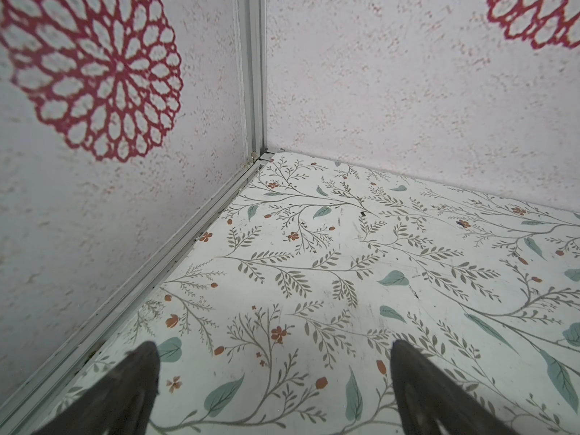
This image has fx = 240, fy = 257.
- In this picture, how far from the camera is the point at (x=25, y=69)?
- Approx. 164 mm
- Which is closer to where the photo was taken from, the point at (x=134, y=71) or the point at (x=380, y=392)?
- The point at (x=380, y=392)
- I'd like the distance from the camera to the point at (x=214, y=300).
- Approx. 235 mm
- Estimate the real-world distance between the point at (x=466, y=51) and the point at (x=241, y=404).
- Approx. 447 mm
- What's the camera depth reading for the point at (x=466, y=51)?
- Approx. 324 mm
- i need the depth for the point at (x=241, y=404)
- Approx. 176 mm
